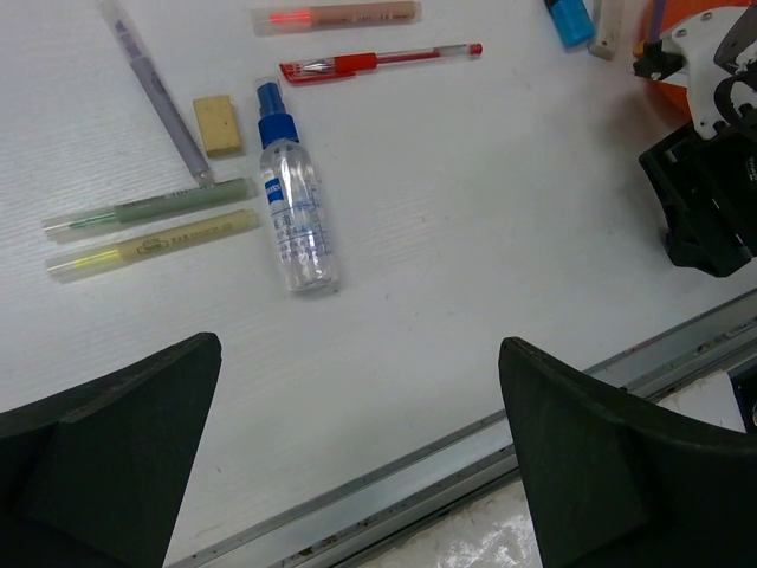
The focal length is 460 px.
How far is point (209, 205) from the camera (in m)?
0.282
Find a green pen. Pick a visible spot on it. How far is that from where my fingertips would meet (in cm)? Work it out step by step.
Where the fingertips would meet: pixel (356, 343), depth ≈ 14.9 cm
Green pen: pixel (107, 219), depth ≈ 26.4 cm
Ahead = object depth - fingertip depth = 26.4 - 14.9 = 11.5 cm
Right of the fingertips ≈ -14.8 cm
Down from the fingertips ≈ -5.8 cm
Straight-line distance = √(ahead² + right² + down²) = √(11.5² + (-14.8)² + (-5.8)²) = 19.6 cm
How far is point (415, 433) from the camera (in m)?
0.316
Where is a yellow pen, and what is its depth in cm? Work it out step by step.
Location: (103, 259)
Edge pixels: (49, 273), (256, 219)
Size in the image = √((256 - 49)² + (273 - 219)²) = 214 px
True size ≈ 11.8 cm
Depth = focal length · true size / size in the image = 460 · 11.8 / 214 = 25.4 cm
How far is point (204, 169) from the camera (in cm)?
27.9
